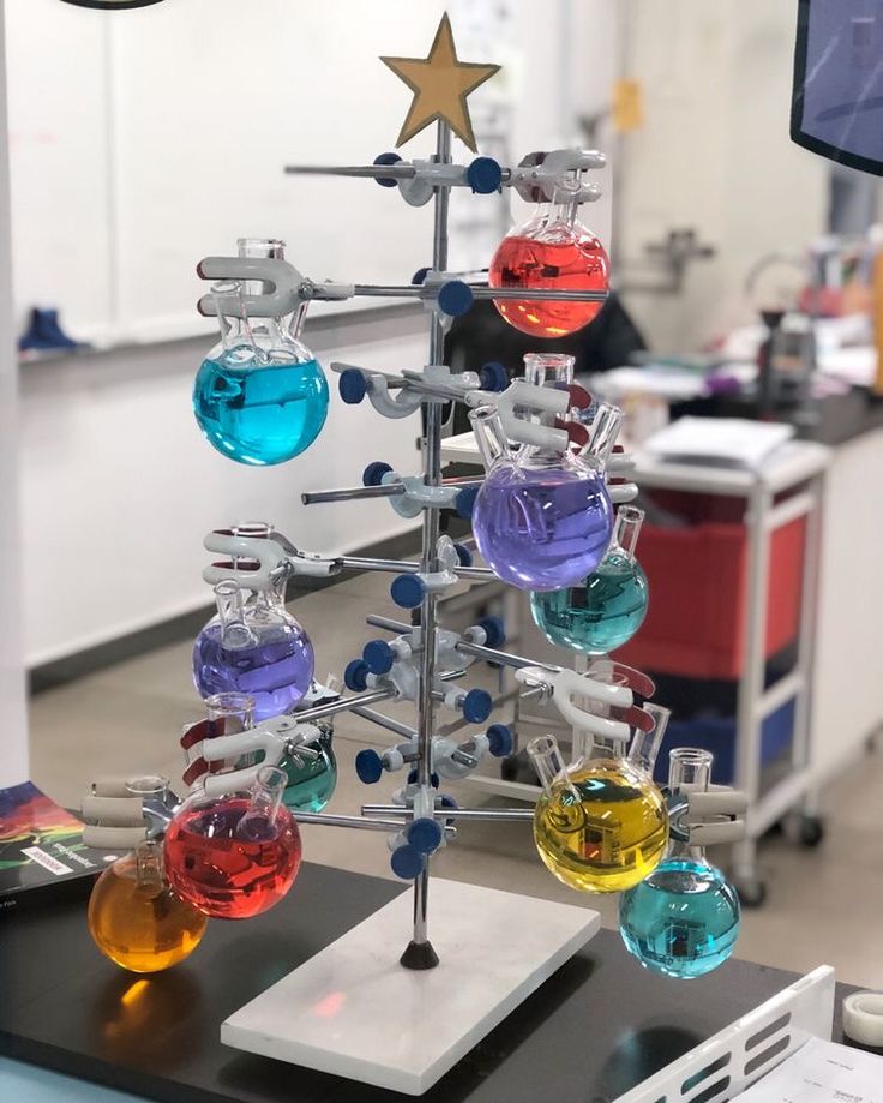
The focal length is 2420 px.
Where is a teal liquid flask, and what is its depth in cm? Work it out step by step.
Position in the image: (682, 898)
Edge pixels: (677, 977), (694, 749)
Apparent span = sqrt((694 - 677)^2 + (977 - 749)^2) = 229 px
Real span: about 15.0 cm
Distance = focal length * real span / apparent span = 2420 * 15.0 / 229 = 158.5 cm
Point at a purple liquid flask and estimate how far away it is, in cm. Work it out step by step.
Position in the image: (544, 504)
Edge pixels: (539, 588), (546, 449)
Apparent span = sqrt((546 - 539)^2 + (588 - 449)^2) = 139 px
Real span: about 8.4 cm
Distance = focal length * real span / apparent span = 2420 * 8.4 / 139 = 146.2 cm
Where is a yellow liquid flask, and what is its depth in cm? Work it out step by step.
Position in the image: (600, 811)
Edge pixels: (593, 891), (646, 706)
Apparent span = sqrt((646 - 593)^2 + (891 - 706)^2) = 192 px
Real span: about 12.1 cm
Distance = focal length * real span / apparent span = 2420 * 12.1 / 192 = 152.5 cm
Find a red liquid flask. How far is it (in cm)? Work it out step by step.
Position in the image: (234, 850)
Edge pixels: (188, 901), (284, 774)
Apparent span = sqrt((284 - 188)^2 + (901 - 774)^2) = 159 px
Real span: about 10.0 cm
Distance = focal length * real span / apparent span = 2420 * 10.0 / 159 = 152.2 cm
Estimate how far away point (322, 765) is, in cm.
170.0
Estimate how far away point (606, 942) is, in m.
1.742
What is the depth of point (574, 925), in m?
1.706
